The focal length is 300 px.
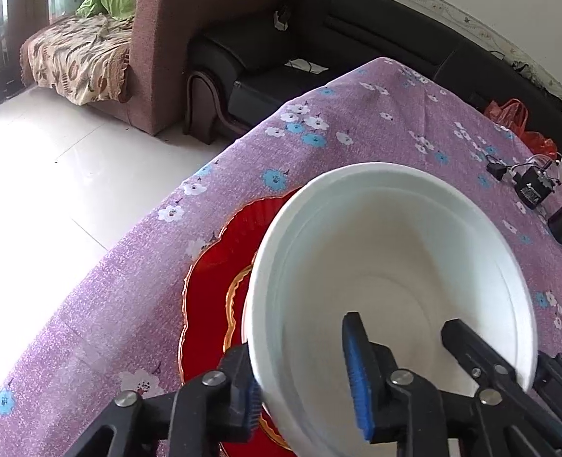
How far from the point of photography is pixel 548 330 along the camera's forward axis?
0.23 m

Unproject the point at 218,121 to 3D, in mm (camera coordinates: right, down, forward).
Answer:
(-289, -485, 1265)

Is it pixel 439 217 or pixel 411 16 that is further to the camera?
pixel 411 16

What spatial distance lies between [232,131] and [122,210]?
0.58m

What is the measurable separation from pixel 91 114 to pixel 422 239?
1823 millimetres

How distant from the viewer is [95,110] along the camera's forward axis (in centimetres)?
136.5

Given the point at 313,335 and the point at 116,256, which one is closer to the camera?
the point at 313,335

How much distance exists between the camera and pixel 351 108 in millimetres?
357

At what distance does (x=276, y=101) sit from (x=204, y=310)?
40.90 inches

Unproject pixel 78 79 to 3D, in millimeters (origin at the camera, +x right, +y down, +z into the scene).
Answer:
(-1095, -799, 1152)

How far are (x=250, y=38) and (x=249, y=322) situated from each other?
4.295 ft

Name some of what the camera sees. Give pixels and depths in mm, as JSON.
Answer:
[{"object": "black sofa", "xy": [381, 40], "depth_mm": 1170}, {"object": "large white bowl", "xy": [386, 285], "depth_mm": 155}, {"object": "brown armchair", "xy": [193, 30], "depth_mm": 1009}, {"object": "stacked red plates", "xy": [208, 285], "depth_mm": 146}]

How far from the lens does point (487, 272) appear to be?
137 millimetres

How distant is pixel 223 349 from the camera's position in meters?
0.14

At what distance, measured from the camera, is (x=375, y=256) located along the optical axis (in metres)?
0.15

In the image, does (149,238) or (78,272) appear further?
(78,272)

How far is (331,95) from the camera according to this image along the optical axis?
371mm

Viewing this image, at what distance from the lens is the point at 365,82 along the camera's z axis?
432 millimetres
